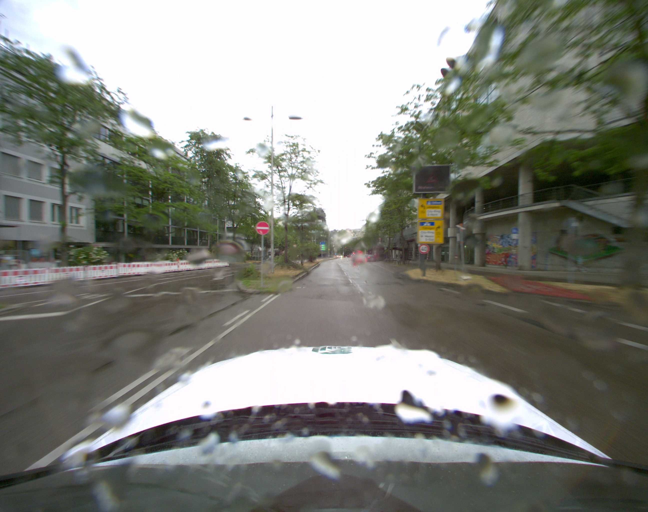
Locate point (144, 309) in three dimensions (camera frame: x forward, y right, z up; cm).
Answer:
(743, -563, -166)

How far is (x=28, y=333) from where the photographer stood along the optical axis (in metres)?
5.26

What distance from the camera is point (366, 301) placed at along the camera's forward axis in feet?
26.6

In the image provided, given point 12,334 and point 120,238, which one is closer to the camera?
point 12,334

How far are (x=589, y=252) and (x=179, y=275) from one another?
3474 centimetres

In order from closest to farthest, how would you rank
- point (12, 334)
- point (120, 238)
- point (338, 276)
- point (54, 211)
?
point (12, 334) < point (338, 276) < point (54, 211) < point (120, 238)

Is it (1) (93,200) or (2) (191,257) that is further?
(2) (191,257)

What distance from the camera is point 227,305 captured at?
7955 millimetres

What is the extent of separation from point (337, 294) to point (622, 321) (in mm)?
7599

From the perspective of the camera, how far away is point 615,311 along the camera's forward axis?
6.44 meters

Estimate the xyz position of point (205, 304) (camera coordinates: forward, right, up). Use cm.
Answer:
(818, -414, -166)

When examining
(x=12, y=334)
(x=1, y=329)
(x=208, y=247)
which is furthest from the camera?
(x=208, y=247)

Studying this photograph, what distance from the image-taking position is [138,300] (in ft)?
29.9

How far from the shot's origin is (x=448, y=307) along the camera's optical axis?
7.09 meters

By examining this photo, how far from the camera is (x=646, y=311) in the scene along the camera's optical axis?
643 cm

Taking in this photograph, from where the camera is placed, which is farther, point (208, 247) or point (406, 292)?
point (208, 247)

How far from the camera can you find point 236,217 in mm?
46397

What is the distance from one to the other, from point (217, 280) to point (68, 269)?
9.33 metres

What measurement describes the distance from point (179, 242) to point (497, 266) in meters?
43.6

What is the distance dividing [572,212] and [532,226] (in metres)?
2.29

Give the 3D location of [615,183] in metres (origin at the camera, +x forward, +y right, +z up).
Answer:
(17.57, 20.78, 5.06)

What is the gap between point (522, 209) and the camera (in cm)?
1869

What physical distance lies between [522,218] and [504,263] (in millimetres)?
5148
